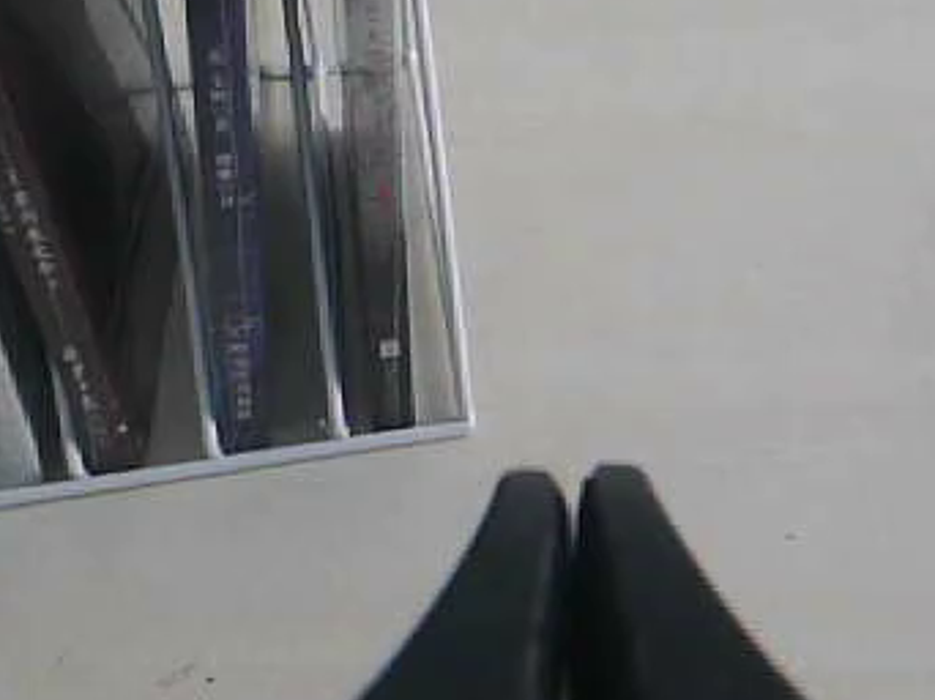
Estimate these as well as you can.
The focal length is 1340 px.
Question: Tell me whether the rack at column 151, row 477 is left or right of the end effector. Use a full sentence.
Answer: Aligning the TCP with the rack at column 151, row 477 requires a shift to the left.

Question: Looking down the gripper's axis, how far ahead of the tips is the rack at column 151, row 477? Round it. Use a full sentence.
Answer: Projected onto the approach axis, the distance from the fingertips to the rack at column 151, row 477 comes to 0.20 metres.

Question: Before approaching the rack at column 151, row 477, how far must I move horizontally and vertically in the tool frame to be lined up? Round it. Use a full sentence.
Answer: It's 0.11 metres to the left and 0.11 metres down in the gripper's frame.

